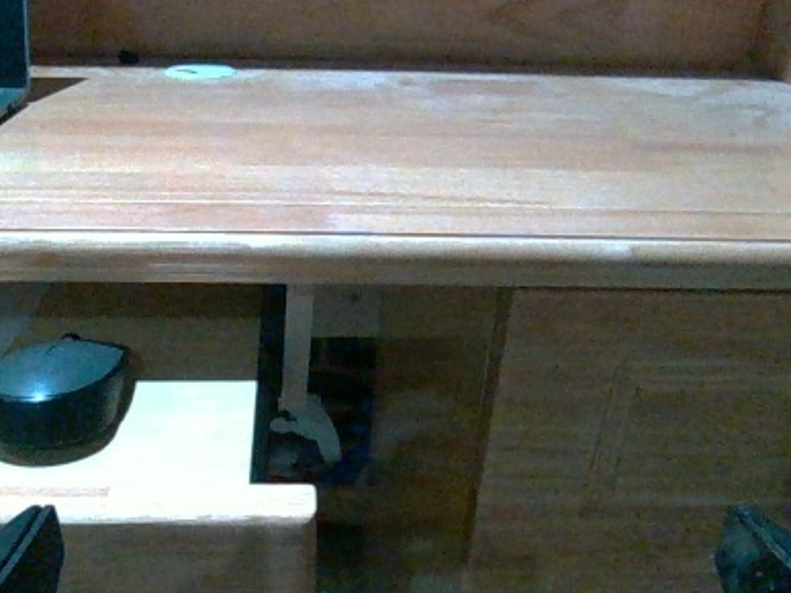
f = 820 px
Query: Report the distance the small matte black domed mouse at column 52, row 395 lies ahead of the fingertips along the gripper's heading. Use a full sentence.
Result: Ignoring sideways offset, the small matte black domed mouse at column 52, row 395 is ahead of the fingertips along the gripper's axis by 21 centimeters.
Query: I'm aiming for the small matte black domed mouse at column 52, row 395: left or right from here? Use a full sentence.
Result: Aligning the TCP with the small matte black domed mouse at column 52, row 395 requires a shift to the left.
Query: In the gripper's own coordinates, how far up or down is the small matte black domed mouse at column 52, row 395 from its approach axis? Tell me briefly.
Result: It's 12 centimeters down in the gripper's frame.
